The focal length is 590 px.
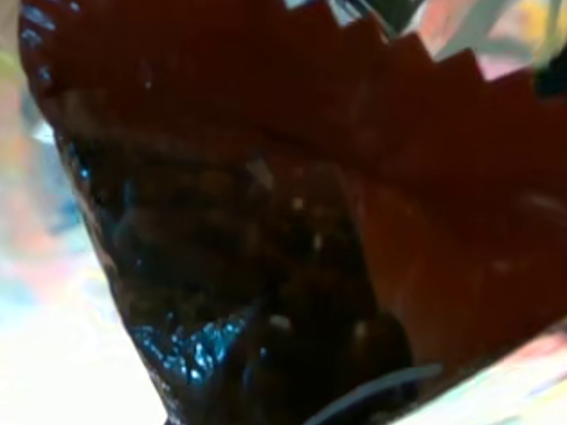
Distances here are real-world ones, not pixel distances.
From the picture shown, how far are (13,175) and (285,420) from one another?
919 mm

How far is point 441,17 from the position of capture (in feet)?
3.48

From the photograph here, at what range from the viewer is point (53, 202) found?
0.95 metres

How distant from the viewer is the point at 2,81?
30.18 inches

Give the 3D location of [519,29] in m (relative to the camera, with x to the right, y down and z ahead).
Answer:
(0.465, -0.363, 1.166)

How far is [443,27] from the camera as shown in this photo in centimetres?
107.9

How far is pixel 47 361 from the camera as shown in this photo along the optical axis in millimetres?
1237

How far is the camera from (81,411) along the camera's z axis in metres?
1.43

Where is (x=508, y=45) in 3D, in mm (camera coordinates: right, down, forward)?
(451, -336, 1186)

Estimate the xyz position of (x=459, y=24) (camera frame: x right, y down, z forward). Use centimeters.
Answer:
(32.7, -35.1, 108.9)

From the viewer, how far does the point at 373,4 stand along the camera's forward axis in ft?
1.30

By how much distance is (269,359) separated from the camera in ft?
0.24

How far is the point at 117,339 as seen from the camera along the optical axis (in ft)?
4.25
